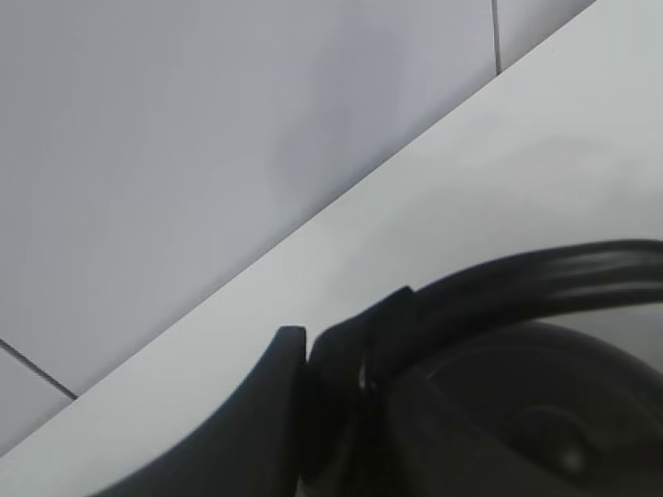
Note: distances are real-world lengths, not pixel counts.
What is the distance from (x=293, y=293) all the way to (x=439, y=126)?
0.625ft

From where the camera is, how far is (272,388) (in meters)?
0.086

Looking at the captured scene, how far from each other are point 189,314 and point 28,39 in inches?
7.87

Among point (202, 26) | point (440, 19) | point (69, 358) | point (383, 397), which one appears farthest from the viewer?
point (440, 19)

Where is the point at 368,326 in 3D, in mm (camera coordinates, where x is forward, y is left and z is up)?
(95, -7, -19)

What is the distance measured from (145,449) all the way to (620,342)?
0.267 m

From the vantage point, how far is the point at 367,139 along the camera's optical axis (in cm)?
40.6

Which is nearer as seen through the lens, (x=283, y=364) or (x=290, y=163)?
(x=283, y=364)

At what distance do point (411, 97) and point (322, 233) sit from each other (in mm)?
136

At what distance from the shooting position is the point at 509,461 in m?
0.066

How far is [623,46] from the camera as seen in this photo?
42.4 cm

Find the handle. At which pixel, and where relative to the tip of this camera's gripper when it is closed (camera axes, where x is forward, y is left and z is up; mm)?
[538, 280], offset (-33, -36, 22)

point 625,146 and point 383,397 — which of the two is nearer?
point 383,397

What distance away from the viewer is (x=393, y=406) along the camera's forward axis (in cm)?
8.1

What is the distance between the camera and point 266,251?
0.392 m

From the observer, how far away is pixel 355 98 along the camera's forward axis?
38.0 cm

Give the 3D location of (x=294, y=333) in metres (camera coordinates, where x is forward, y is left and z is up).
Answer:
(0.110, 0.007, -0.023)

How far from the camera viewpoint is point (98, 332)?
332 millimetres
